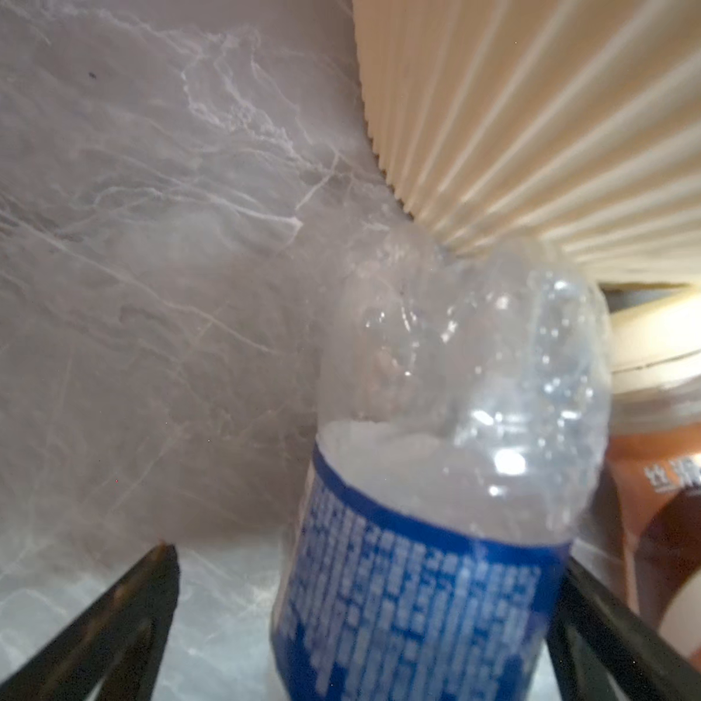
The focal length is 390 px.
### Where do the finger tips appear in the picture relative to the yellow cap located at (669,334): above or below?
below

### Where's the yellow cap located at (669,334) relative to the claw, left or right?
right

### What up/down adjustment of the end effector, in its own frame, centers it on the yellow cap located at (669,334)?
0.048 m up

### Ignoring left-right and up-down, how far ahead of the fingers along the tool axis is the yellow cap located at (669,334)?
about 0.021 m

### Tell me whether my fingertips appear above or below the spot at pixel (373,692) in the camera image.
above

